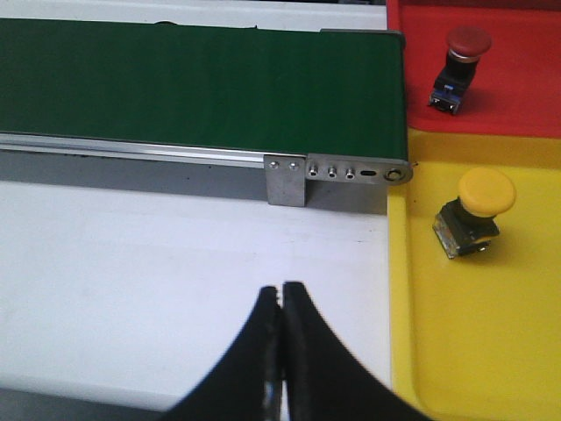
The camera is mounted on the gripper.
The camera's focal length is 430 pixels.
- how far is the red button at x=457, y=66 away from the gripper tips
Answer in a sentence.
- The distance from the fingertips to the red button at x=457, y=66 is 36 cm.
